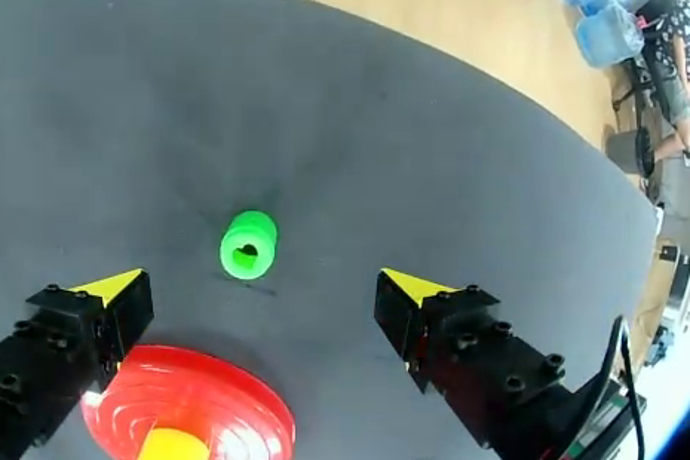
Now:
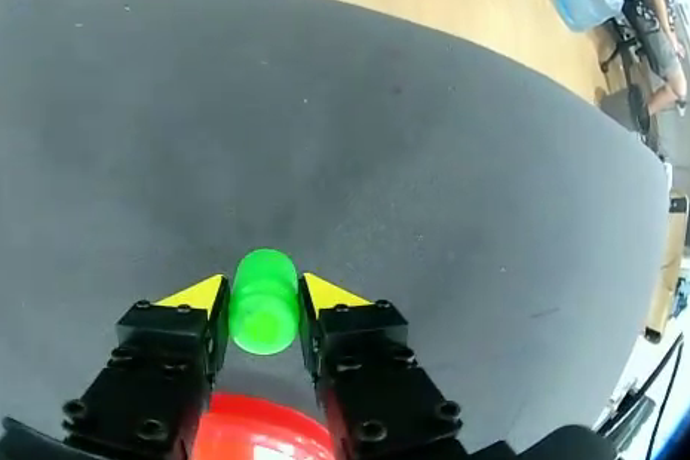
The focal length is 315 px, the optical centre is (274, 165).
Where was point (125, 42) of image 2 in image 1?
[148, 28]
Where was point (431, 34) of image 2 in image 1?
[429, 55]
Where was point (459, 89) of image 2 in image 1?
[448, 109]
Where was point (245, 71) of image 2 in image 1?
[253, 69]
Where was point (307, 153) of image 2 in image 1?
[298, 149]
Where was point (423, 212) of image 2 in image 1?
[398, 217]
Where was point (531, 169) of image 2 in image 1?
[511, 193]
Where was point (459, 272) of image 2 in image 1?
[426, 278]
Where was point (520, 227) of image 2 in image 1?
[492, 246]
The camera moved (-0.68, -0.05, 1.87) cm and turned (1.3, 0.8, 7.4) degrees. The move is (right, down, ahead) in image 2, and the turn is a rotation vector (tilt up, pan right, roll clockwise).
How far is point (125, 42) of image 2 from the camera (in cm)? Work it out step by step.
In image 1: (148, 28)
Lens distortion: too large to triangulate
Estimated depth ≈ 16.0 cm
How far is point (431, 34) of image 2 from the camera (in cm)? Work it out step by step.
In image 1: (429, 55)
Lens distortion: too large to triangulate
Estimated depth ≈ 16.3 cm
